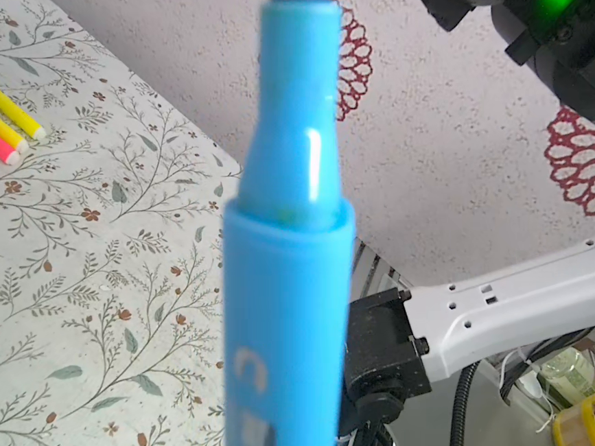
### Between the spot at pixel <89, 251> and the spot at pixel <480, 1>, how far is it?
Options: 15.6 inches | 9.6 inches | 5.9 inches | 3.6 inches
15.6 inches

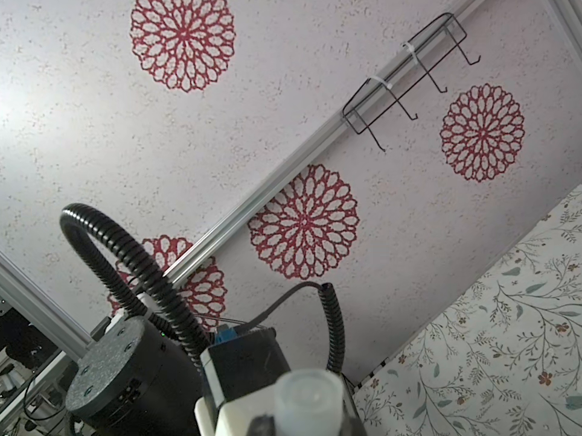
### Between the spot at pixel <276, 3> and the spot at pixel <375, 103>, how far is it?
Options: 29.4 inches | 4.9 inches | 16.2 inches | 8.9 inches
8.9 inches

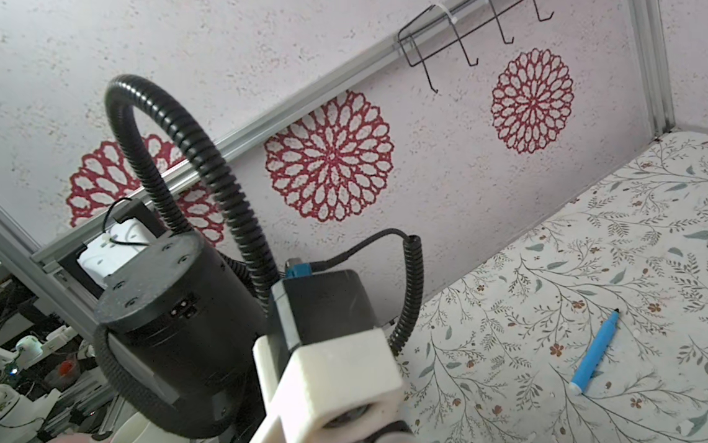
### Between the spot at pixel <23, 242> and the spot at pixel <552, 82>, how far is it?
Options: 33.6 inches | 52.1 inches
33.6 inches

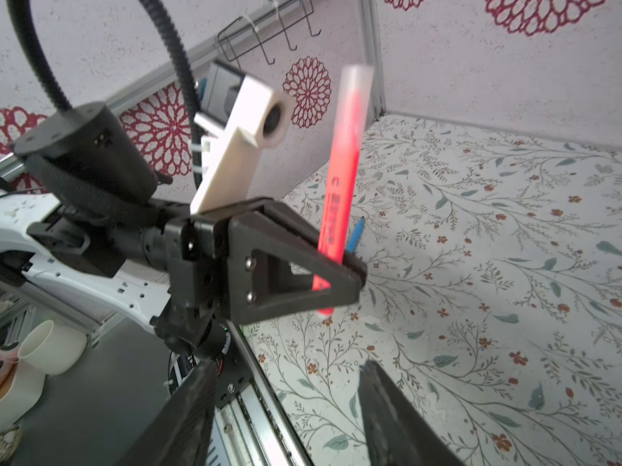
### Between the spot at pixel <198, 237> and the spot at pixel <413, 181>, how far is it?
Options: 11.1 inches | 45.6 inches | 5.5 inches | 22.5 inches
22.5 inches

